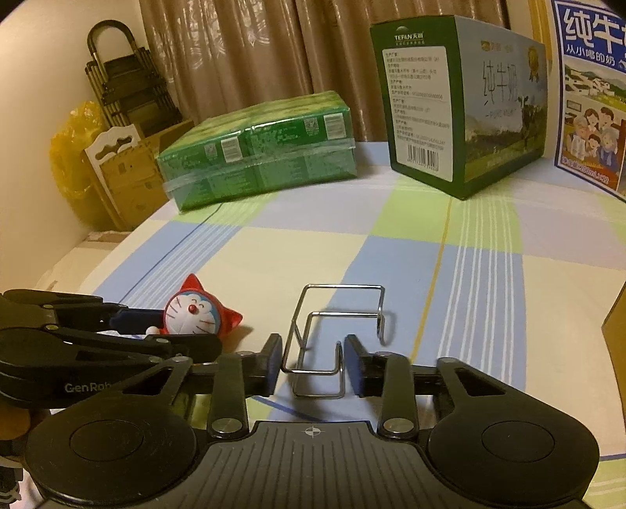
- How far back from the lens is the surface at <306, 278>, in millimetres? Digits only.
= 245
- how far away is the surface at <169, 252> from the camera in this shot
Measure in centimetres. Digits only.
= 32.6
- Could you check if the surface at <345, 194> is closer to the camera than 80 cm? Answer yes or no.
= Yes.
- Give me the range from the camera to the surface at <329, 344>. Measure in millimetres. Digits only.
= 191
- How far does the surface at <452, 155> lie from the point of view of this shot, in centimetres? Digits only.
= 26.9
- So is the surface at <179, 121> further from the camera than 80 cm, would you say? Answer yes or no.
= Yes.
